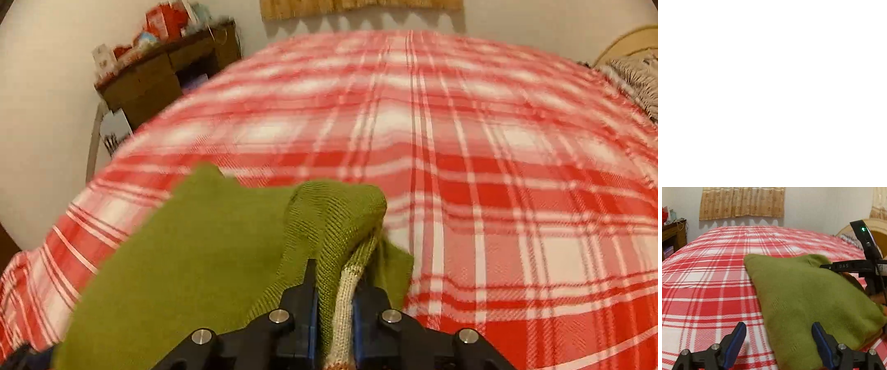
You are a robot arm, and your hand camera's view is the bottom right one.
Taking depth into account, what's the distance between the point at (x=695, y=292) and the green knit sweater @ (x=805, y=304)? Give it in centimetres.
about 20.0 centimetres
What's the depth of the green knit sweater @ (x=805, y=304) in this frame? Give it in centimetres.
about 12.4 centimetres
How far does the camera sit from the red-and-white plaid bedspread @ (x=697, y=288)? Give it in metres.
about 0.195 metres
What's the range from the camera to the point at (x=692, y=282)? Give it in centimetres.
about 20.8 centimetres
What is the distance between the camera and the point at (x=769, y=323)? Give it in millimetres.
about 116 millimetres
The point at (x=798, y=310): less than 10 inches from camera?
yes
